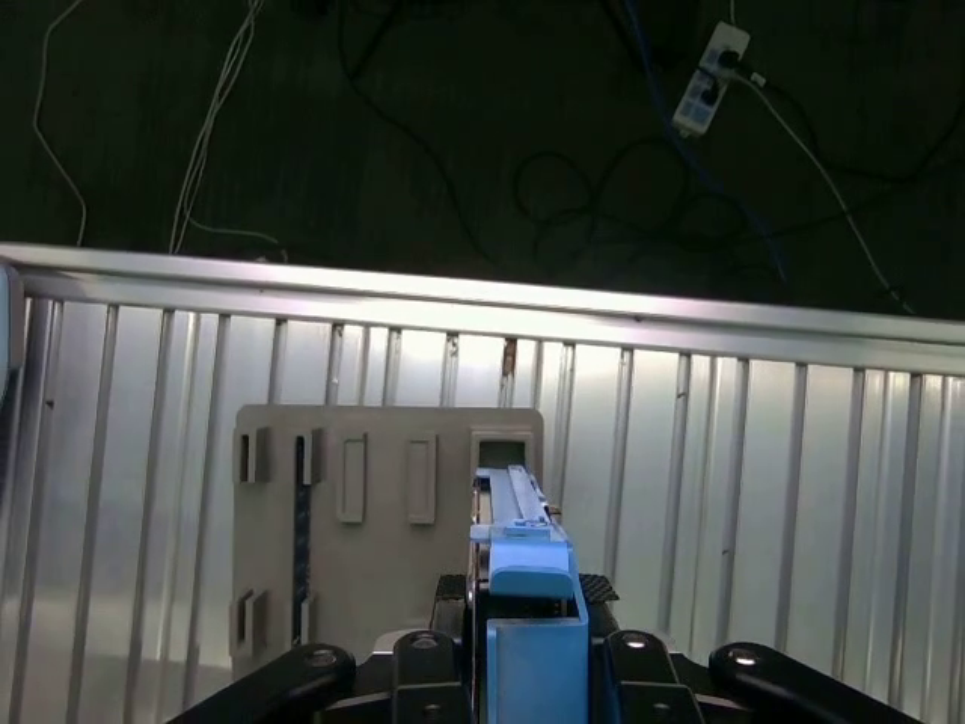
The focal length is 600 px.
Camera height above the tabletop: 411 mm
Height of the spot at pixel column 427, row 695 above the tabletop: 311 mm
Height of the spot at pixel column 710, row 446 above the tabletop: 0 mm
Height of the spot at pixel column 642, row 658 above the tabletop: 294 mm
